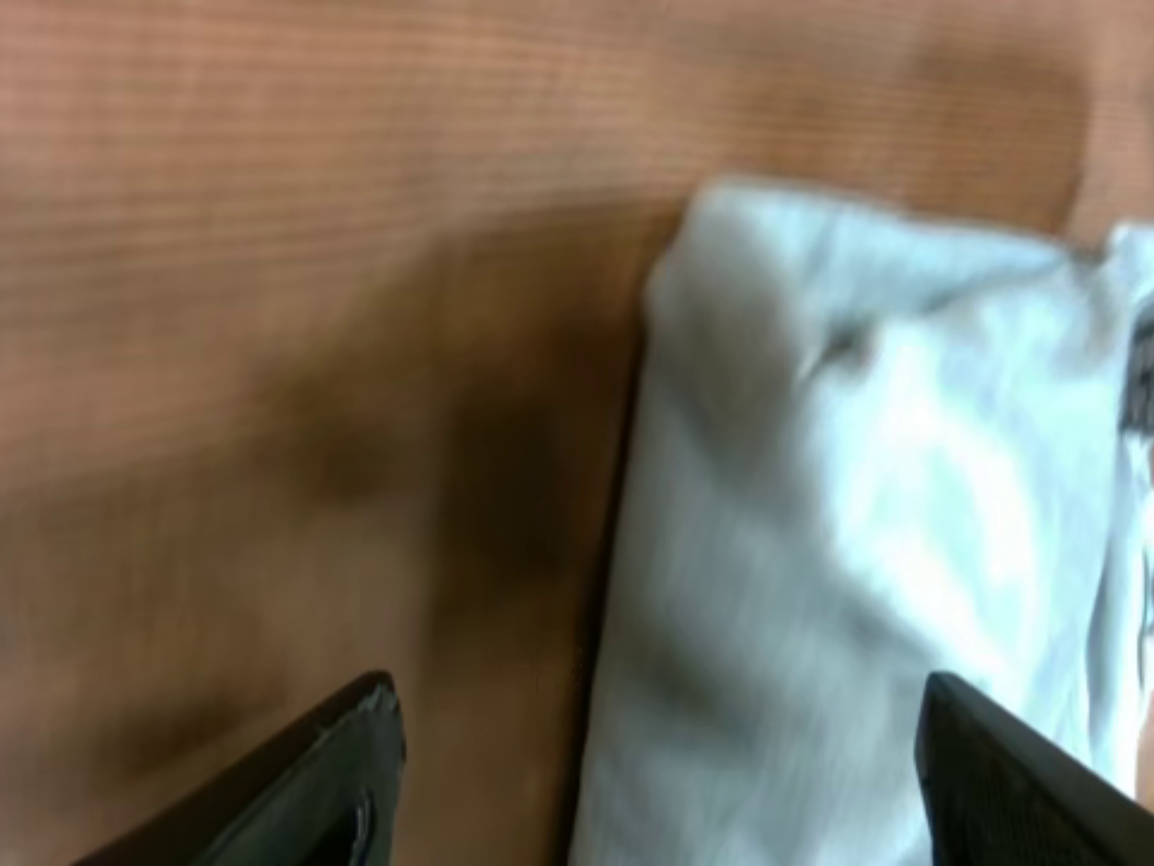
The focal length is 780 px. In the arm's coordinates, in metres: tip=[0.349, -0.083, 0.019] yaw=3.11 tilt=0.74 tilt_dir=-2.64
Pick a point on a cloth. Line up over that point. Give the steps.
Cloth: at (770, 653)
Where the gripper would land: (523, 629)
Gap right in the picture ≈ 0.028 m
Gap up in the picture ≈ -0.002 m
Picture right, in the arm's axes = (cos(yaw), sin(yaw)) = (cos(3.11), sin(3.11)) = (-1.000, 0.032)
Picture up, in the arm's axes = (-sin(yaw), cos(yaw)) = (-0.032, -1.000)
Move = gap right × picture right + gap up × picture up = 0.028 × (-1.000, 0.032) + (-0.002) × (-0.032, -1.000) = (-0.028, 0.003) m
Goal = tip + move = (0.349, -0.083) + (-0.028, 0.003) = (0.321, -0.080) m
Length of the move = √((-0.028)² + 0.003²) = 0.028 m
Lined up before moving (within 0.02 m)? 0.028 ≥ 0.02, so no
